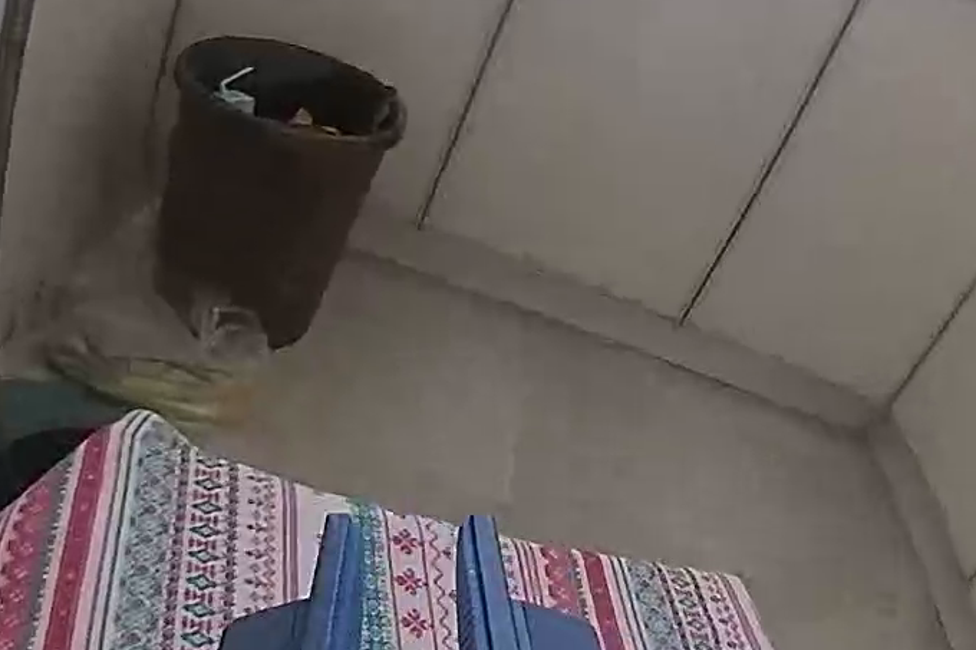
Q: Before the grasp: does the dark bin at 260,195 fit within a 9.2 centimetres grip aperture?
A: no
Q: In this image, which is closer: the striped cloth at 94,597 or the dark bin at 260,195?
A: striped cloth
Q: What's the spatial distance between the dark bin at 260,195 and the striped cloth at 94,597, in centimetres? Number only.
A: 54.7
